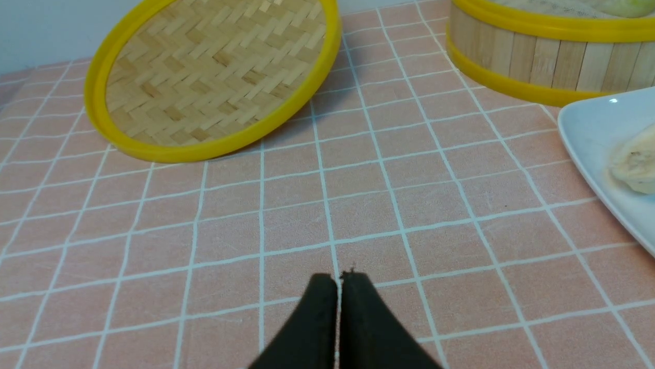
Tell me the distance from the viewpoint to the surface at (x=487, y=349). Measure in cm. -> Roughly 24.5 centimetres
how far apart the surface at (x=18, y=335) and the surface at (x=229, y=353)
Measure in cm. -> Roughly 13.8 centimetres
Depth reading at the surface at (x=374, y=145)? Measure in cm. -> Roughly 38.7 centimetres
